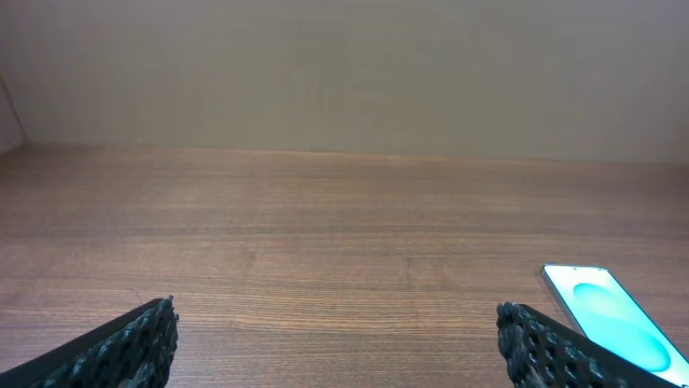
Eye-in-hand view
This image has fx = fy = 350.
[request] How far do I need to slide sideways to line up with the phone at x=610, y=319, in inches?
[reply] Right 9.4 in
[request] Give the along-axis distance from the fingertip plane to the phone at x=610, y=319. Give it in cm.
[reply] Roughly 15.8 cm
